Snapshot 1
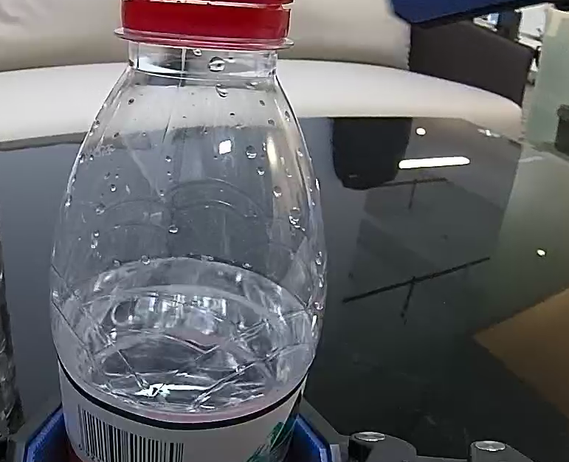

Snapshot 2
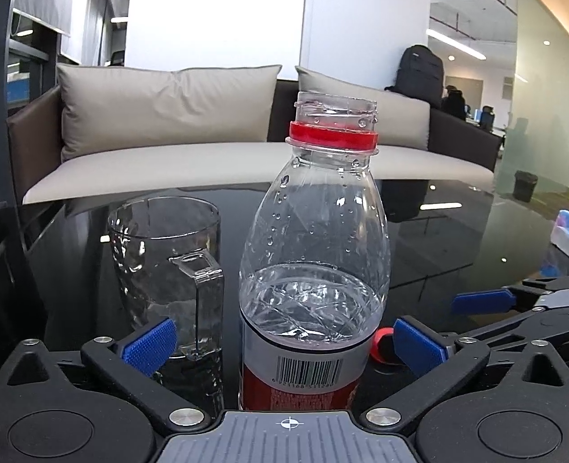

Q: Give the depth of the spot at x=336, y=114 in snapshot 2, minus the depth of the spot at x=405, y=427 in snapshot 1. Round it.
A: -4 in
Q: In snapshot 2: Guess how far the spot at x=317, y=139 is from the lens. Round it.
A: Roughly 5 in
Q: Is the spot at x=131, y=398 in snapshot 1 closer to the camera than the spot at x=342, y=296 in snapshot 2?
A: Yes
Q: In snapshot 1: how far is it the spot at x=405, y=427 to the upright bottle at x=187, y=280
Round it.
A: Roughly 7 in
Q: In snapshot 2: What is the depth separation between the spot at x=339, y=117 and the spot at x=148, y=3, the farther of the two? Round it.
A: Roughly 45 in
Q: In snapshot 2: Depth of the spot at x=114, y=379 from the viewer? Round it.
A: Roughly 3 in
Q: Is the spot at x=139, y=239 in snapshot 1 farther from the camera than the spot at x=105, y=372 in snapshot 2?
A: Yes
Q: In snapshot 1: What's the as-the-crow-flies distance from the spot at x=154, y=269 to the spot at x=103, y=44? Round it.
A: Roughly 49 in
